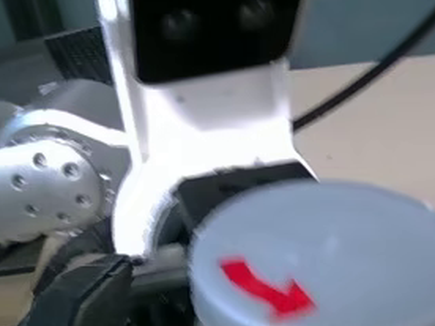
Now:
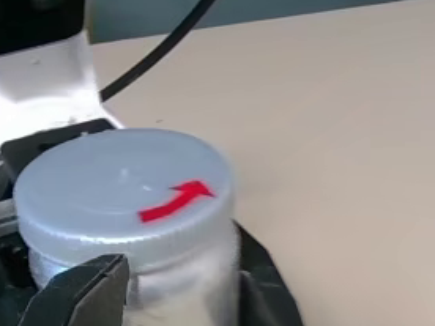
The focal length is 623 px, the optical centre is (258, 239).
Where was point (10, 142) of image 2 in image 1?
[188, 180]
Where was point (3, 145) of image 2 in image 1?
[181, 182]
